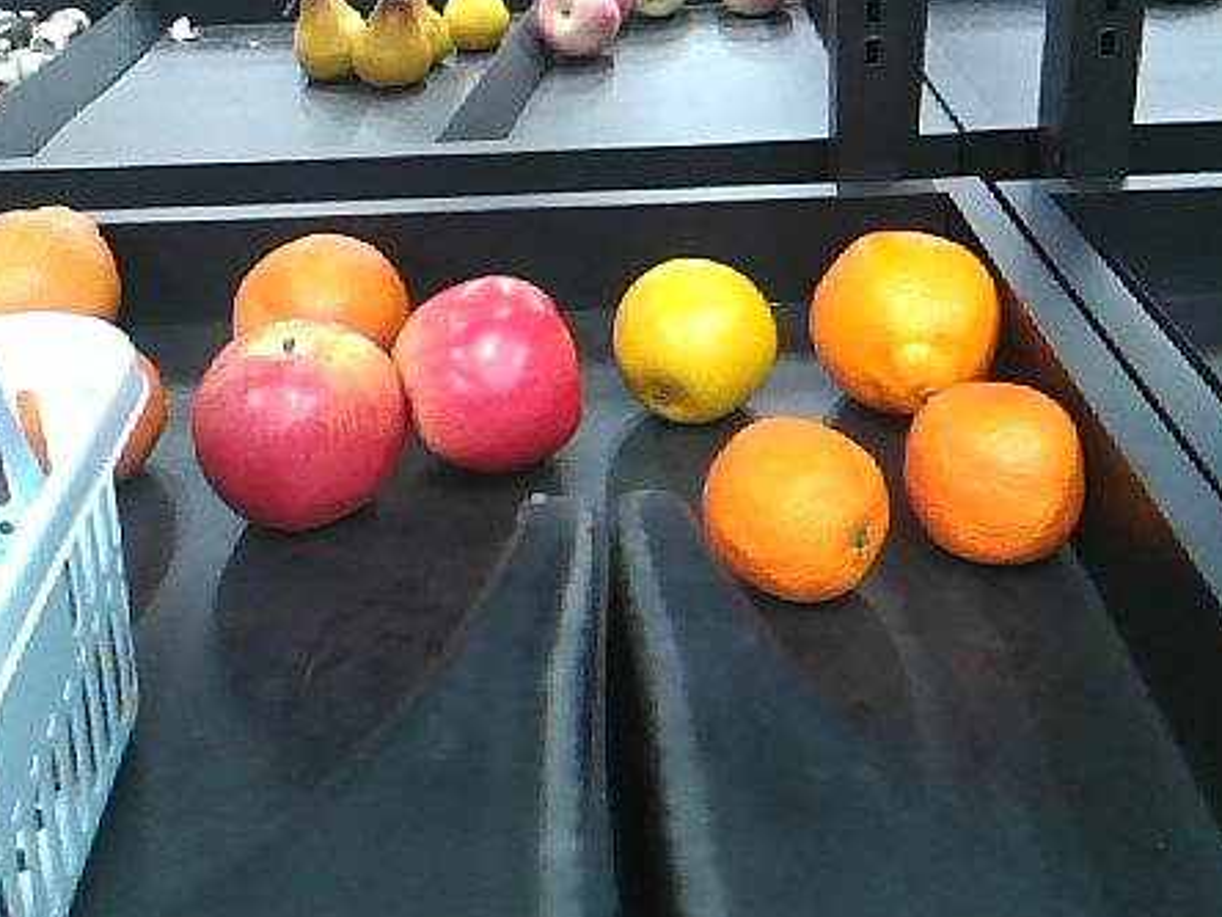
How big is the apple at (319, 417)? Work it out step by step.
Real size ≈ 9.1 cm
Edge pixels: (200, 457), (401, 390)
Size in pixels = √((401 - 200)² + (457 - 390)²) = 212 px
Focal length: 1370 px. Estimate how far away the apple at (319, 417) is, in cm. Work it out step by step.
Distance = focal length × real size / size in pixels = 1370 × 9.1 / 212 = 58.8 cm
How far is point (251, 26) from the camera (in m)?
1.563
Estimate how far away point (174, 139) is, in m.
1.191
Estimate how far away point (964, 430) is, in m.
0.561
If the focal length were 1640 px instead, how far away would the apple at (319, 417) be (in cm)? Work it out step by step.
Distance = focal length × real size / size in pixels = 1640 × 9.1 / 212 = 70.4 cm
